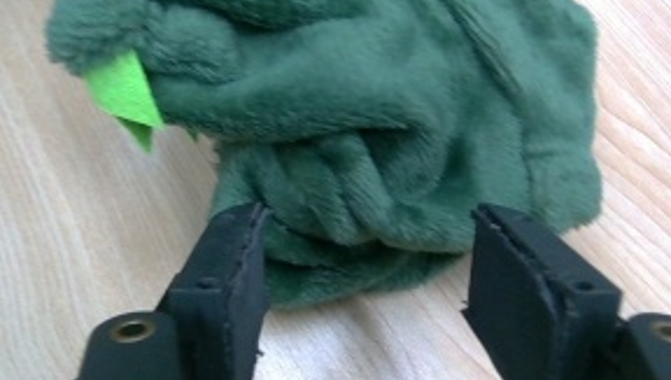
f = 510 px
Looking at this photo, what's the depth of the bright green tag located at (124, 94)? Answer in a sentence.
Answer: Judging by eye, the bright green tag located at (124, 94) is 11.3cm from the camera.
Looking at this photo, what's the depth of point (625, 378)? Answer in a sentence.
Answer: Judging by eye, point (625, 378) is 6.6cm from the camera.
Looking at this photo, what's the depth of the cloth located at (345, 71)? Answer in a sentence.
Answer: Judging by eye, the cloth located at (345, 71) is 11.1cm from the camera.
